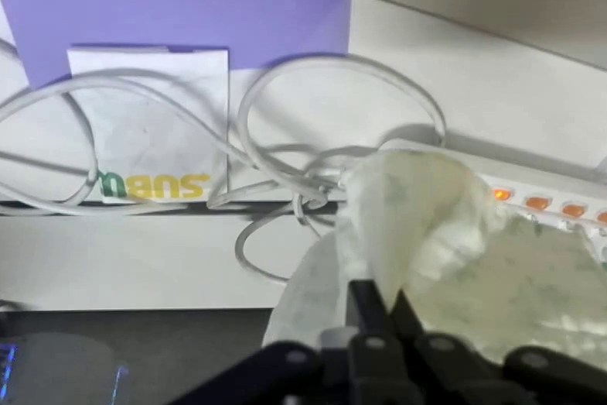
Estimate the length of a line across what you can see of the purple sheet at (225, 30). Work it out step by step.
True size ≈ 25.8 cm
Edge pixels: (11, 30), (348, 30)
Size in pixels = 348 - 11 = 337 px
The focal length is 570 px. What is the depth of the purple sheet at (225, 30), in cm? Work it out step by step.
Distance from the camera = focal length * true size / size in pixels = 570 * 25.8 / 337 = 43.6 cm
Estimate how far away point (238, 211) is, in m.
0.58
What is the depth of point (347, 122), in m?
0.51
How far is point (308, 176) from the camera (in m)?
0.55
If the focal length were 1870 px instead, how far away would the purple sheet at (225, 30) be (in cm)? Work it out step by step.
Distance from the camera = focal length * true size / size in pixels = 1870 * 25.8 / 337 = 143.2 cm
